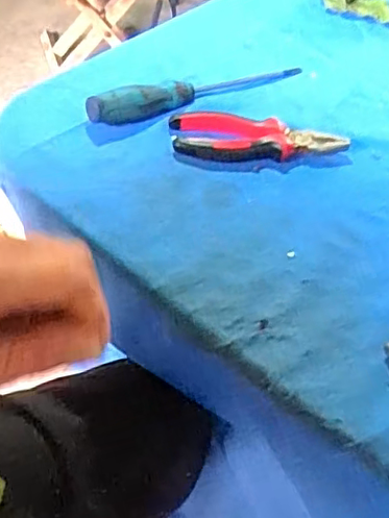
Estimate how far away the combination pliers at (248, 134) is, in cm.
56.8
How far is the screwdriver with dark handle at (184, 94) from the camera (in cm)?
61.0
